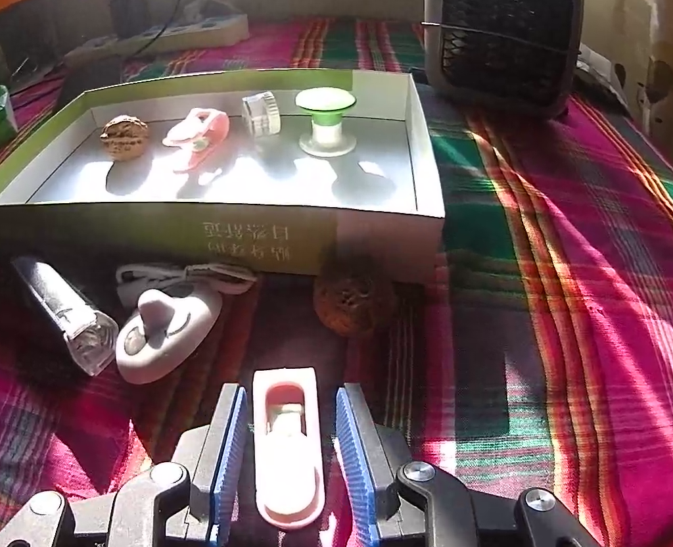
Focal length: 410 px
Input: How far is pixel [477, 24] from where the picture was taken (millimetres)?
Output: 235 millimetres.
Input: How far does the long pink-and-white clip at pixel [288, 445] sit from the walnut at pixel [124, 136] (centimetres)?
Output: Estimated: 20.8 centimetres.
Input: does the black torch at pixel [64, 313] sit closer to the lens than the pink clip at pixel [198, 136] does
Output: Yes.
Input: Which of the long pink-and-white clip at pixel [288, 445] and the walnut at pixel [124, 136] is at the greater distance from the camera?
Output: The more distant is the walnut.
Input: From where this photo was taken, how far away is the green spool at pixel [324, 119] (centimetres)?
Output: It's 21.3 centimetres away.
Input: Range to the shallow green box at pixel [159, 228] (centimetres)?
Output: About 14.7 centimetres.
